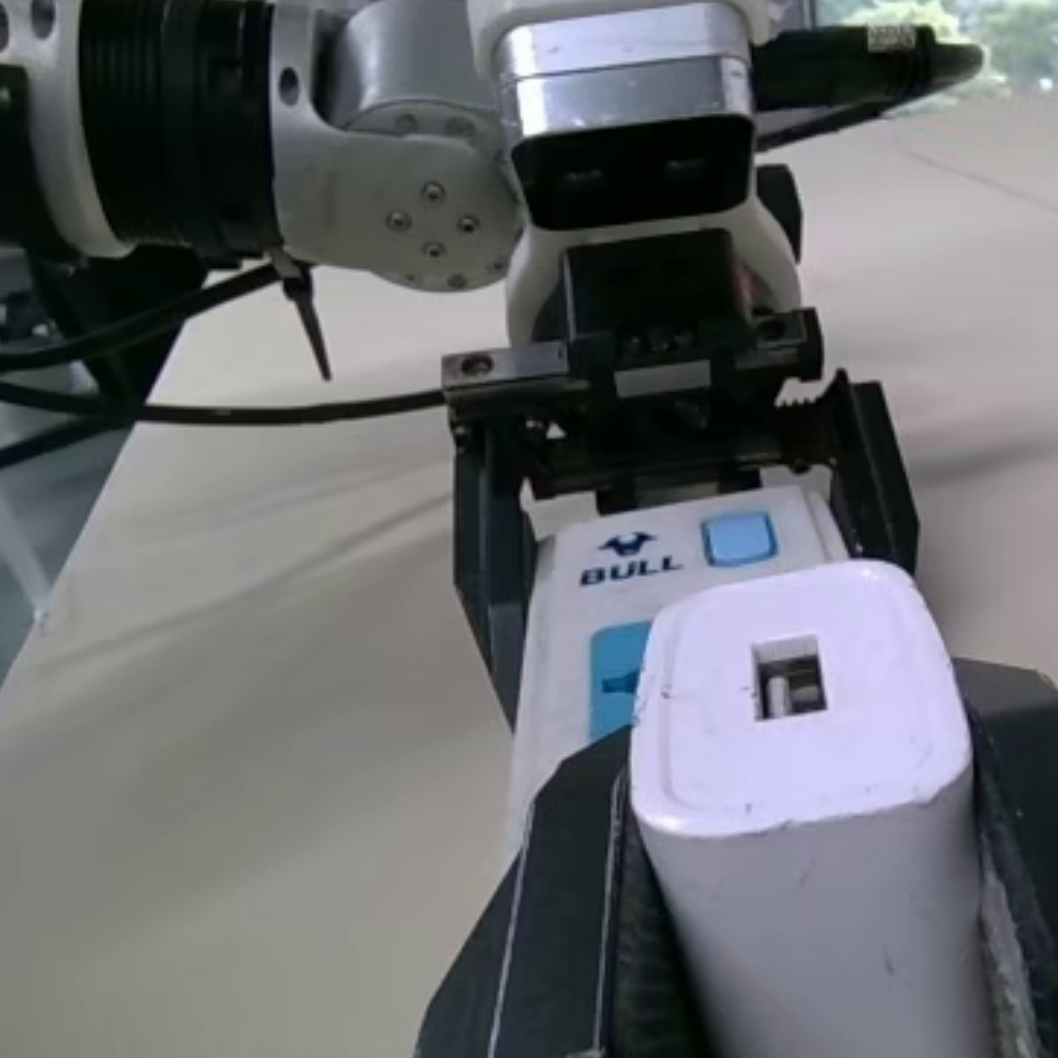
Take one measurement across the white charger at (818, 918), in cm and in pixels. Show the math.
Real size: about 2.0 cm
Opposite edges: (678, 937), (979, 898)
Size in the image = sqrt((979 - 678)^2 + (937 - 898)^2) = 304 px
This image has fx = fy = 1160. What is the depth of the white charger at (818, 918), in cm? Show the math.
Depth = focal length * real size / size in the image = 1160 * 2.0 / 304 = 7.6 cm
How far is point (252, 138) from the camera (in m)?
0.256
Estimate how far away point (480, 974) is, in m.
0.068
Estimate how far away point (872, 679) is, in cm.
8.1
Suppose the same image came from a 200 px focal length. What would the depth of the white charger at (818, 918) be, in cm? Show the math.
Depth = focal length * real size / size in the image = 200 * 2.0 / 304 = 1.3 cm
